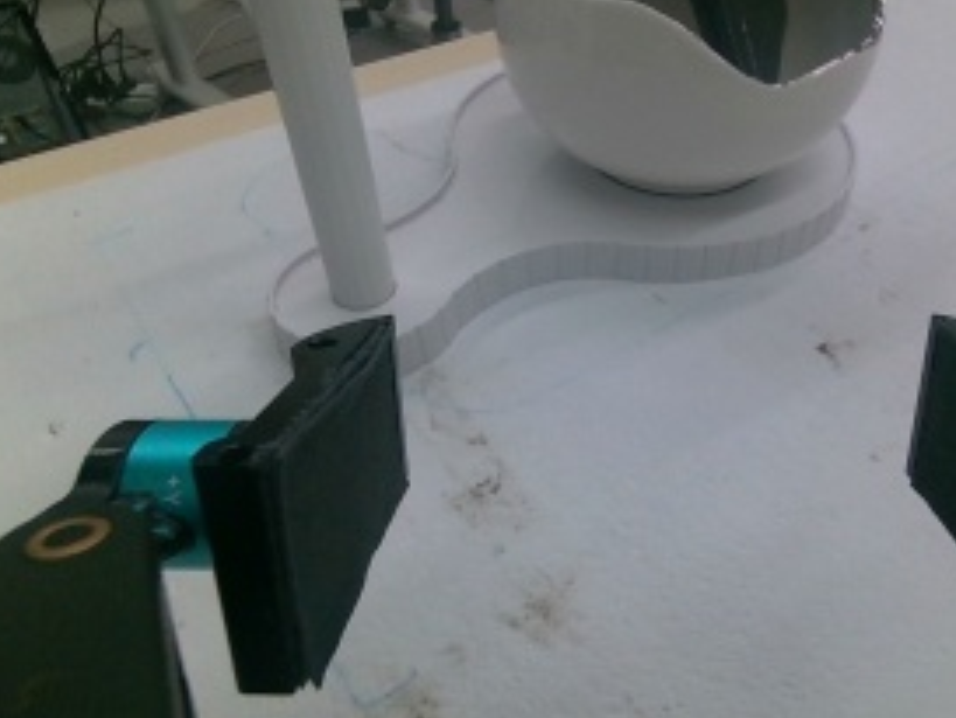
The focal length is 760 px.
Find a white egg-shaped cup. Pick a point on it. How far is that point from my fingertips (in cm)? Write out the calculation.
Where the fingertips would meet: pixel (657, 407), depth ≈ 11.4 cm
White egg-shaped cup: pixel (691, 57), depth ≈ 21.8 cm
Forward = object depth - fingertip depth = 21.8 - 11.4 = 10.4 cm
Right of the fingertips ≈ 1.9 cm
Down from the fingertips ≈ -9.4 cm
Distance = √(forward² + right² + down²) = √(10.4² + 1.9² + (-9.4)²) = 14.1 cm
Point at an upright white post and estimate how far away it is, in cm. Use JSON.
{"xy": [313, 110], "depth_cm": 19.4}
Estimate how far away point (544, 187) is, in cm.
28.6
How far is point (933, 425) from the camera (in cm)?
10.6
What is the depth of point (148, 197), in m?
0.298
